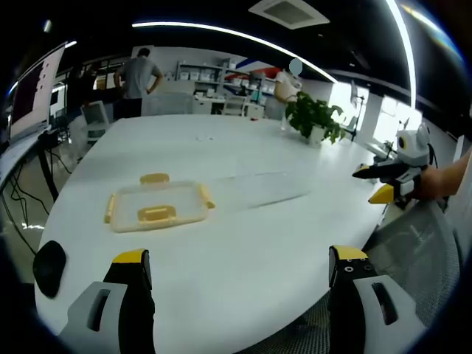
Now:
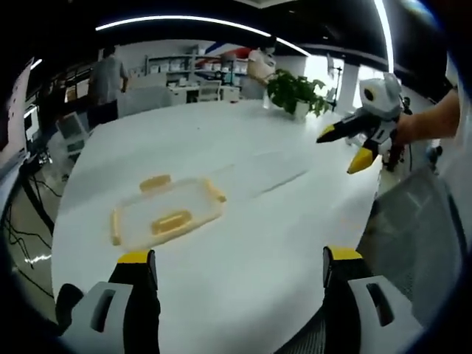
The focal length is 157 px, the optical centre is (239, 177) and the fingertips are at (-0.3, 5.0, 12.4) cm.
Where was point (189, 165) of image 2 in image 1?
[192, 170]
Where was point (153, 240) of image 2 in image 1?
[139, 226]
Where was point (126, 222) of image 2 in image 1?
[121, 207]
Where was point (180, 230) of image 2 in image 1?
[164, 223]
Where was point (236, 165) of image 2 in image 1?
[237, 178]
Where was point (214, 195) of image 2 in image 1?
[204, 200]
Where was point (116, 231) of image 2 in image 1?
[109, 212]
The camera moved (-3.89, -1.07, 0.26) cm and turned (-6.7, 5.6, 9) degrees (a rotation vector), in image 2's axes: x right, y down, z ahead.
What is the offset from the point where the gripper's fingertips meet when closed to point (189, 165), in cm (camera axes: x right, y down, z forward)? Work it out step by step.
In image 1: (192, 170)
Lens distortion: small
With the camera's turn undone = (192, 170) rotated by (6.7, -5.6, -9) degrees = (172, 160)
Disparity in x = 172 − 189 = -17 px
Pixels from centre = 172 − 239 = -67 px
Depth = (focal length × move right − pixels from centre × move ahead) / disparity = (157 × (-3.89) − (-67) × 0.26) / (-17) = (-610.73 − (-17.42)) / (-17) = -593.31 / (-17) = 34.9 cm
Right of the camera ≈ -11.7 cm
Down from the camera ≈ -2.8 cm
From the fingertips = (right, down, depth) − fingertips = (-11.7, -2.8, 34.9) − (-0.3, 5.0, 12.4) = (-11.4, -7.8, 22.5) cm
Between the fingers? no
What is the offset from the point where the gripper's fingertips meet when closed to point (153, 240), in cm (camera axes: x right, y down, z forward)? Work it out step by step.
In image 1: (139, 226)
Lens distortion: too large to triangulate
Estimated depth ≈ 18.2 cm
Right of the camera ≈ -12.0 cm
Down from the camera ≈ 8.8 cm
From the fingertips = (right, down, depth) − fingertips = (-12.0, 8.8, 18.2) − (-0.3, 5.0, 12.4) = (-11.7, 3.8, 5.8) cm
Between the fingers? no
